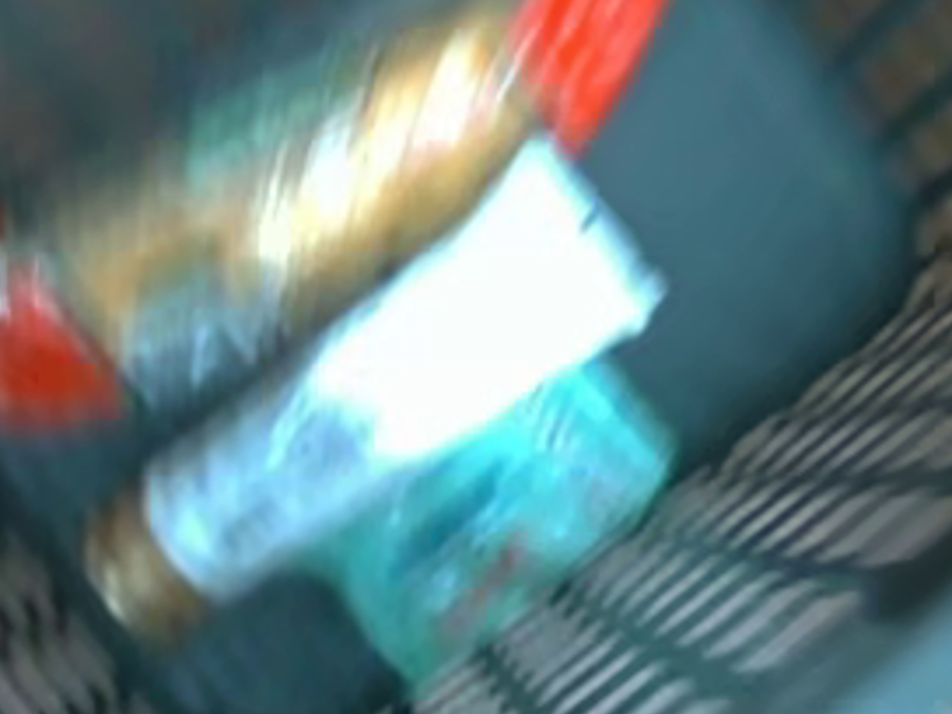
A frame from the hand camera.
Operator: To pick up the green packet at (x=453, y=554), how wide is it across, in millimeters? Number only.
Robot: 61
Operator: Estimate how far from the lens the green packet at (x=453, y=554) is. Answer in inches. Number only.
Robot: 16.3
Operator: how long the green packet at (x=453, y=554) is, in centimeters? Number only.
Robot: 13.0
